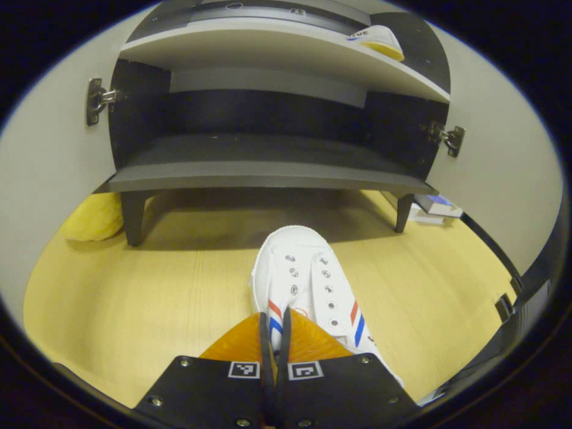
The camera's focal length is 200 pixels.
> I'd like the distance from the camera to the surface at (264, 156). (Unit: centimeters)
I'd estimate 24.3 cm.
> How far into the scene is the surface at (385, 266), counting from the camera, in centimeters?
It's roughly 26.2 cm from the lens.
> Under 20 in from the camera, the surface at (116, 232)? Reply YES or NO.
YES
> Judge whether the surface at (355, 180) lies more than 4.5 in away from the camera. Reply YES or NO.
YES
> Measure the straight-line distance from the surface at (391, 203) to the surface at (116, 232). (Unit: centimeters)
Close to 56.4 cm.
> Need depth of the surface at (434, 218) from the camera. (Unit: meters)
0.390 m.
